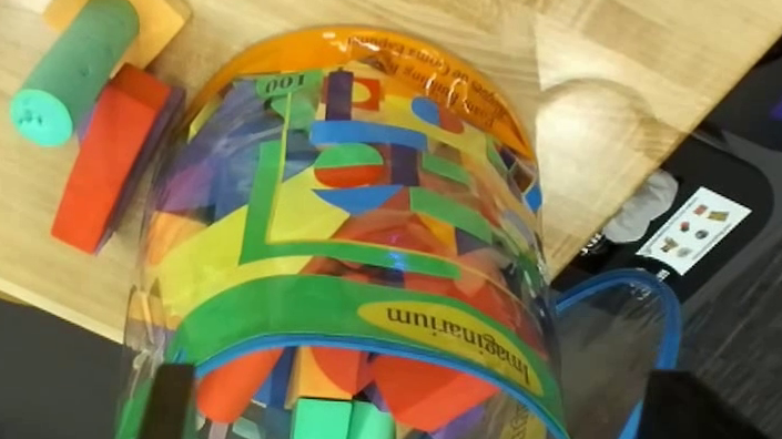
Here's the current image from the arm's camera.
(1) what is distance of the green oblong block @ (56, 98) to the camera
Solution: Close to 453 millimeters.
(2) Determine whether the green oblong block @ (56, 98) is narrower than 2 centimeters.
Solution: No.
